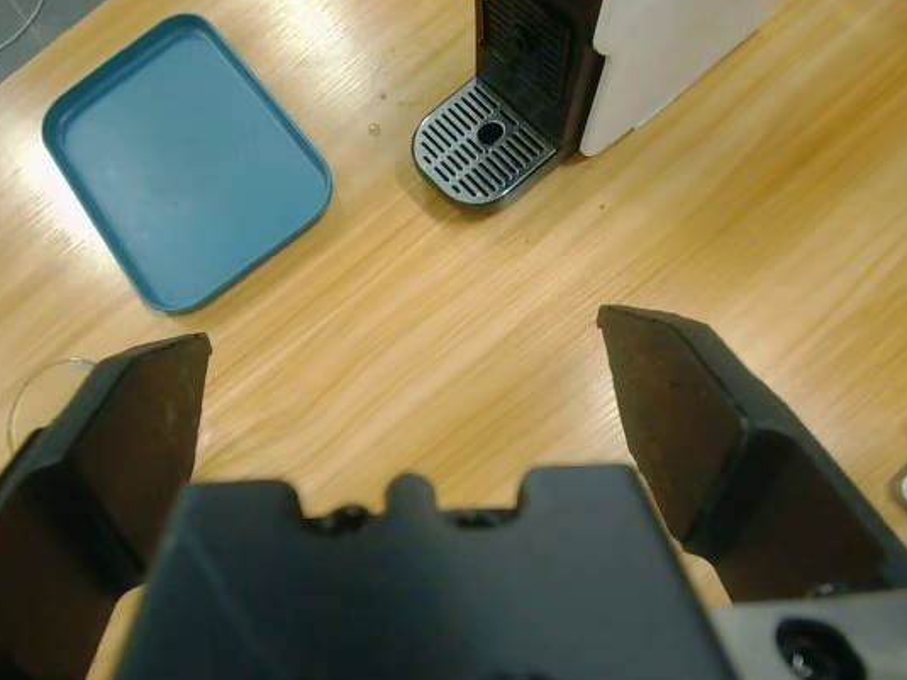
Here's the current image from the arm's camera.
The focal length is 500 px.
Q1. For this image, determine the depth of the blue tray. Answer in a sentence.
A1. That's 15.7 inches.

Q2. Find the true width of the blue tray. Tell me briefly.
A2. 6.8 inches wide.

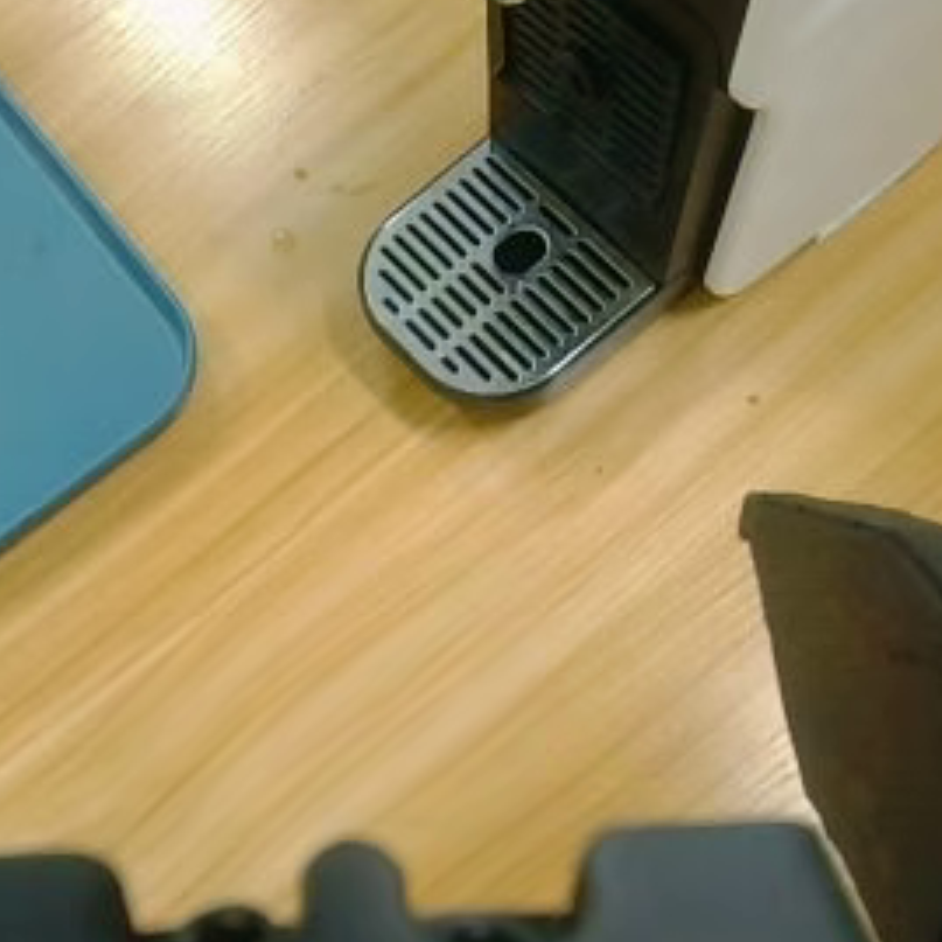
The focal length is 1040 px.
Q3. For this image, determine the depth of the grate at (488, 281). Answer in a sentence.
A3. That's 13.7 inches.

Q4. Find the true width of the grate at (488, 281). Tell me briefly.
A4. 3.2 inches wide.

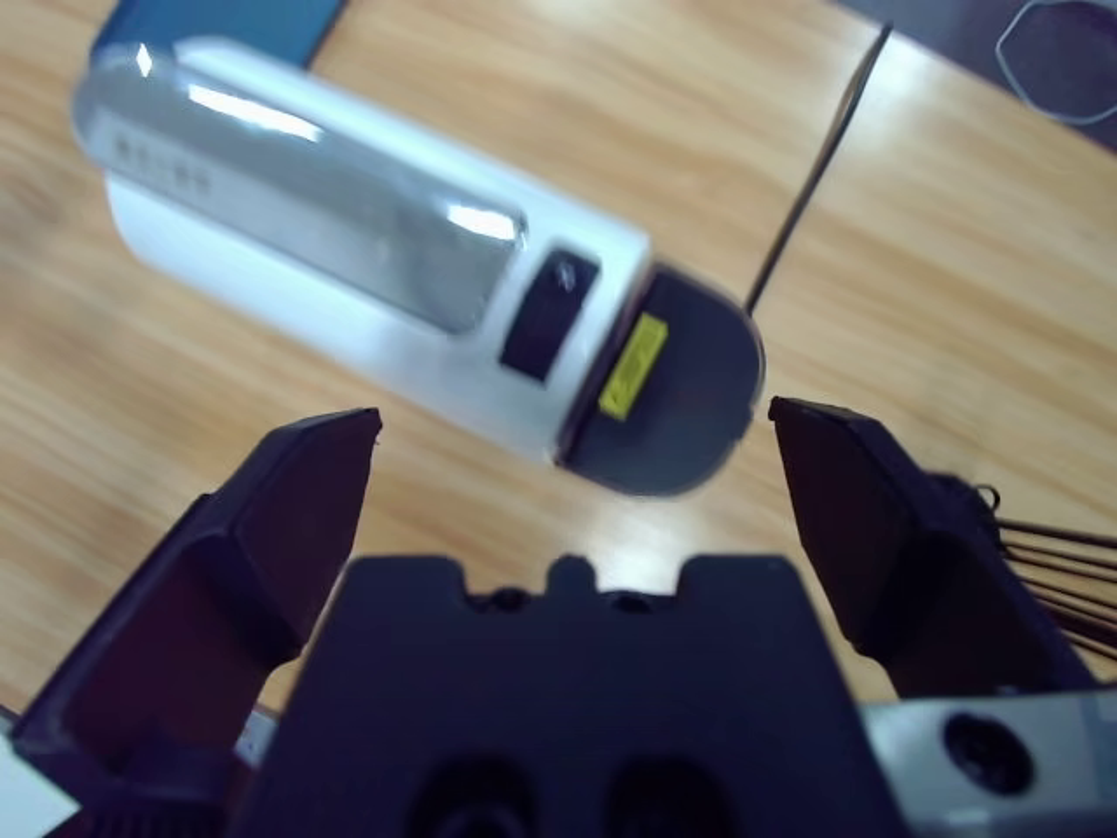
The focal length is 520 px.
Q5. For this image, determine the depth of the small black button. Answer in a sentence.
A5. That's 6.9 inches.

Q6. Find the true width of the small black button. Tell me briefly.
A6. 0.7 inches wide.

